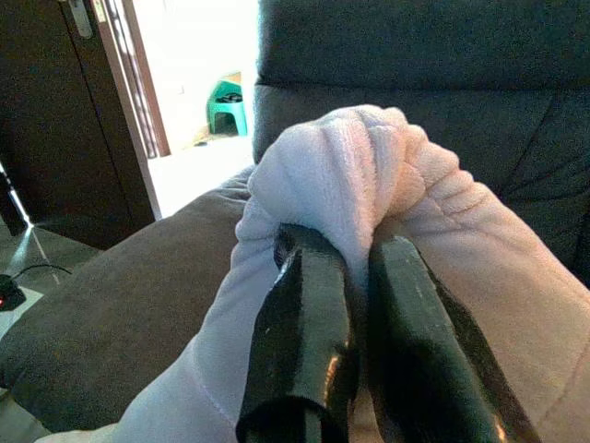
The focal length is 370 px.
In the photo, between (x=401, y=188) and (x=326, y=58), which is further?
(x=326, y=58)

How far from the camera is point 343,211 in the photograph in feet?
0.261

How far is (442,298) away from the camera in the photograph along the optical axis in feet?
0.209

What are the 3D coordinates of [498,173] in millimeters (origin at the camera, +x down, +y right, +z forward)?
(-74, 343, 623)

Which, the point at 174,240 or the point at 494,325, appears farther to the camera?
the point at 174,240

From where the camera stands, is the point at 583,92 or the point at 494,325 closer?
the point at 494,325

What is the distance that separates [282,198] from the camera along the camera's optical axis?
0.313 ft

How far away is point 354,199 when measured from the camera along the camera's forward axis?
80 mm

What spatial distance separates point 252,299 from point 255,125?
732 mm

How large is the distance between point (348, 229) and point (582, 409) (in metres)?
0.072

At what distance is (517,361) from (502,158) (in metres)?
0.614

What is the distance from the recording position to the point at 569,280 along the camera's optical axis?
10.8cm

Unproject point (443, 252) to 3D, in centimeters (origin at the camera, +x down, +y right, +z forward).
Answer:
(1.0, 4.4, 11.0)

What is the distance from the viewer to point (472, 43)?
603 millimetres

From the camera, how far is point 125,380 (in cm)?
40.4

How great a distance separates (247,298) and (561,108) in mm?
677

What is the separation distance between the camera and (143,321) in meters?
0.449
